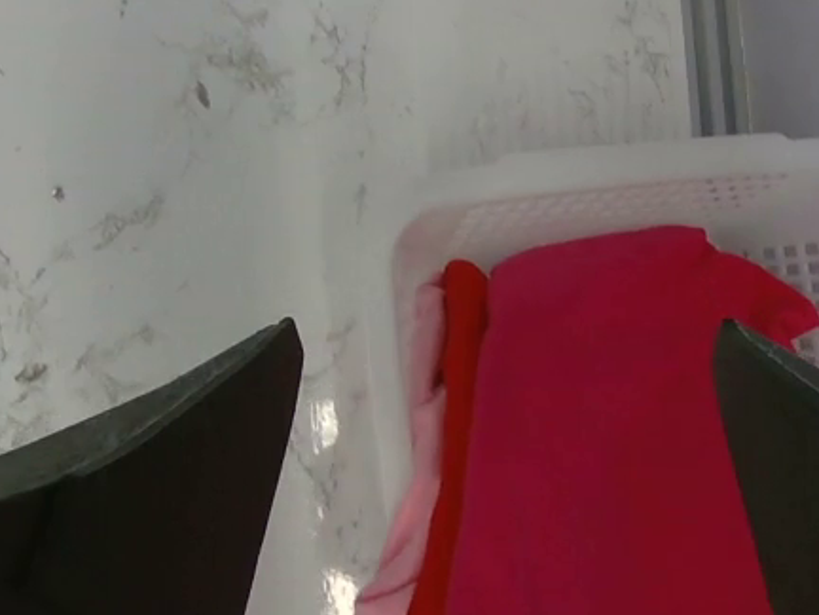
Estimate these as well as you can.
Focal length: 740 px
Input: If a grasp were aimed at the exact centre of this view, on which side of the white plastic basket located at (808, 207) would the gripper close, left or right?
Output: left
Input: To push the white plastic basket located at (808, 207) off the nearer of the photo's left and right edges, which side of it do I poke, left or right?
Output: left
